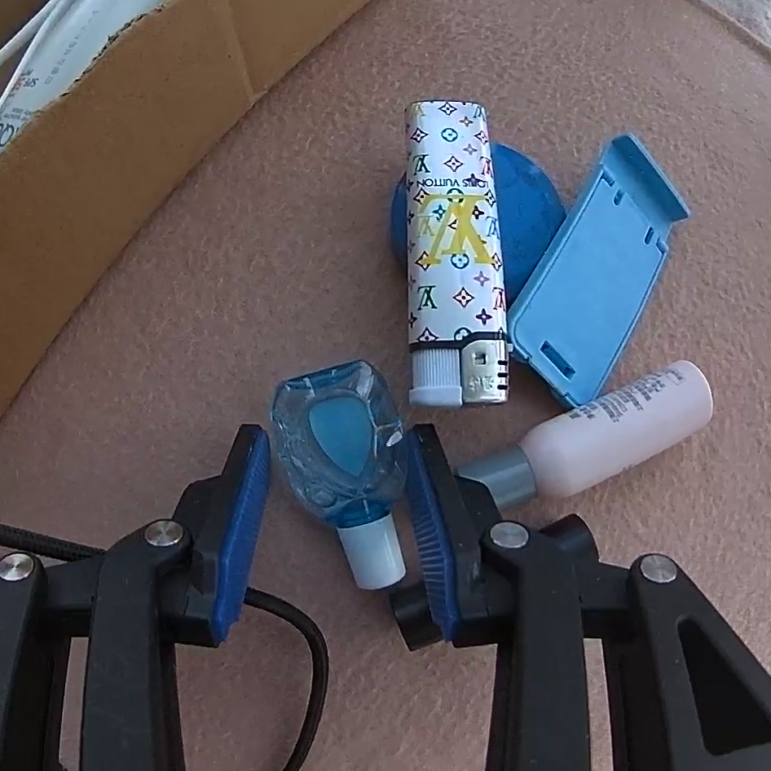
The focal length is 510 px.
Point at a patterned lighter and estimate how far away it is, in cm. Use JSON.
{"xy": [456, 270], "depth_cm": 11.4}
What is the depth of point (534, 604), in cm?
6.0
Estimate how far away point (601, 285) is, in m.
0.12
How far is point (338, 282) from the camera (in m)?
0.14
